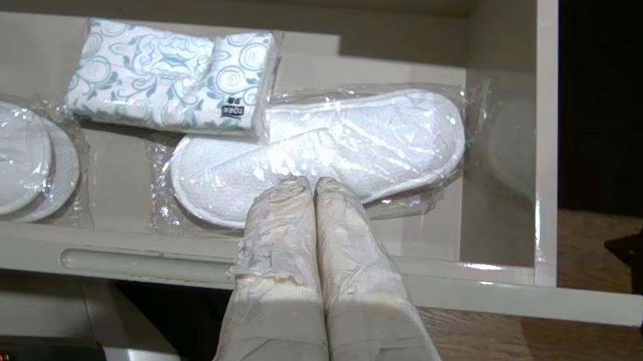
**Estimate the distance from the camera to pixel (454, 319).
[1] 89.4 centimetres
[2] 315.2 centimetres
[3] 136.1 centimetres
[4] 207.1 centimetres**
[1] 89.4 centimetres

**Estimate the distance from the camera to pixel (72, 349).
[1] 59.2 centimetres
[2] 285.0 centimetres
[3] 625.2 centimetres
[4] 129.9 centimetres**
[1] 59.2 centimetres

**Estimate the distance from the camera to pixel (523, 91).
[1] 90.5 centimetres
[2] 193.5 centimetres
[3] 413.6 centimetres
[4] 42.3 centimetres**
[4] 42.3 centimetres

**Estimate the distance from the camera to pixel (368, 187).
[1] 23.2 centimetres
[2] 102.8 centimetres
[3] 48.8 centimetres**
[3] 48.8 centimetres

**Estimate the distance from the camera to pixel (249, 2).
[1] 57.1 centimetres
[2] 28.8 centimetres**
[1] 57.1 centimetres

**Estimate the distance from the camera to pixel (527, 260).
[1] 38.7 centimetres
[2] 74.3 centimetres**
[1] 38.7 centimetres

